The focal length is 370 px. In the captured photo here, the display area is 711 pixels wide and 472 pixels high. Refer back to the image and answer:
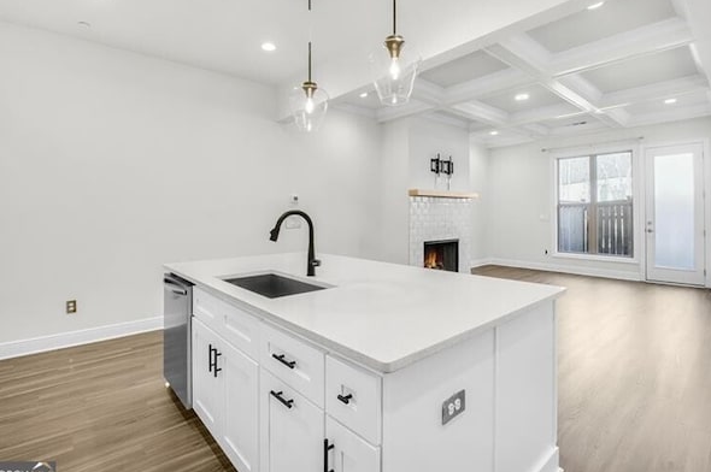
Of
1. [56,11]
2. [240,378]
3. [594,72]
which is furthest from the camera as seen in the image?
[594,72]

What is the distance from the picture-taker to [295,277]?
81.8 inches

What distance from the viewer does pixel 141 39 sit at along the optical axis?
3.32m

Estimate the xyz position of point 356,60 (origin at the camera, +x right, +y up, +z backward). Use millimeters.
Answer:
(9, 1664, -3445)

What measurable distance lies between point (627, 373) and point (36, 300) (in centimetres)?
479

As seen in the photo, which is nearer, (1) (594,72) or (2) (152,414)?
(2) (152,414)

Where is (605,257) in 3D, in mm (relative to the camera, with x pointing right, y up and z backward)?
(4538, -381, -6504)

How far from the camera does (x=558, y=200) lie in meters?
7.11

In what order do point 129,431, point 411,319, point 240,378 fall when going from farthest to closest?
point 129,431, point 240,378, point 411,319

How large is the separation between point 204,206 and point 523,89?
4.17m

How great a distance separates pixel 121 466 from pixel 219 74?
372 centimetres

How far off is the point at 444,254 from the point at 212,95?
414cm

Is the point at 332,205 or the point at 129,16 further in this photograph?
the point at 332,205

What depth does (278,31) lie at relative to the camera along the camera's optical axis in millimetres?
3172

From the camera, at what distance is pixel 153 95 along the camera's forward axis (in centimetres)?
372

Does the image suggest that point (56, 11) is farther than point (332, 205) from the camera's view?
No

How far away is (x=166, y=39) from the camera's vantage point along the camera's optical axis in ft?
10.9

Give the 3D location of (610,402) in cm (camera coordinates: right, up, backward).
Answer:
(159, -104, -225)

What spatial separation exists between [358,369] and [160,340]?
10.6 feet

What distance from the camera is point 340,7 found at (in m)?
2.76

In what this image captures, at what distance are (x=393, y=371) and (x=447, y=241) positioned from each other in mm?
5274

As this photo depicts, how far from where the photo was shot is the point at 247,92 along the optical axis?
14.1 feet

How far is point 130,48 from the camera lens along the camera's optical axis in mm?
3518
